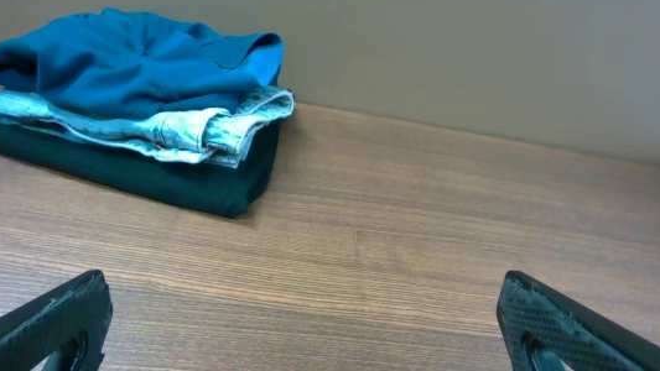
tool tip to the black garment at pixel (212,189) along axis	0.244 metres
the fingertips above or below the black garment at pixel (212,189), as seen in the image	Below
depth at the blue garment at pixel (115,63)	0.383 metres
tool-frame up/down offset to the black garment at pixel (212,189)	Down 0.123 metres
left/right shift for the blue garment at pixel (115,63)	Left 0.184 metres
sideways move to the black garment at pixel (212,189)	Left 0.088 metres
